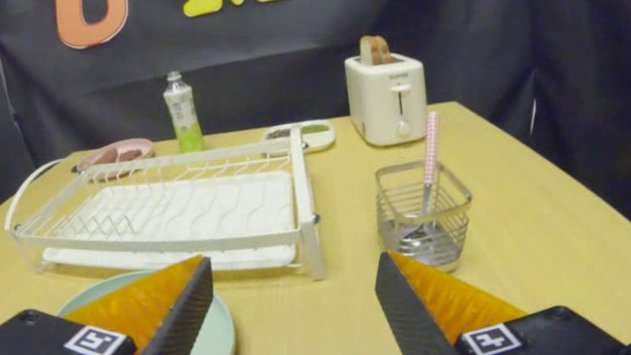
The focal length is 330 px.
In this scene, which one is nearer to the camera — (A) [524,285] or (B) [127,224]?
(A) [524,285]

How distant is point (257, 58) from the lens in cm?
86.8

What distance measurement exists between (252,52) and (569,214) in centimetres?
86.6

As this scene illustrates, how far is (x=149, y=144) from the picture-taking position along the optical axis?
80.2 cm

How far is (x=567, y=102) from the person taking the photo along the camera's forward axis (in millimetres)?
704

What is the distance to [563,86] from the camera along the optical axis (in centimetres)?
70.3

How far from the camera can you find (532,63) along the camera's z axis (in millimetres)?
835

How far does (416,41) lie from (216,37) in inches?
22.83

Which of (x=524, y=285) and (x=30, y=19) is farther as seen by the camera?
(x=30, y=19)

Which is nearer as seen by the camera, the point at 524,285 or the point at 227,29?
the point at 524,285

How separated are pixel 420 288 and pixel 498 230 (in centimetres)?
28.8

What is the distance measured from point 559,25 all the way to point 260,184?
89.4 cm

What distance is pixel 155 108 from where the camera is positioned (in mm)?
924

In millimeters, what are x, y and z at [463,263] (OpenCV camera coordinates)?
(154, 109, 316)

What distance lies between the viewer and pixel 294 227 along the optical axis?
1.414 feet

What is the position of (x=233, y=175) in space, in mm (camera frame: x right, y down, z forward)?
(-148, -1, 598)

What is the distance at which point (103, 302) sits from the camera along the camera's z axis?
0.094 m

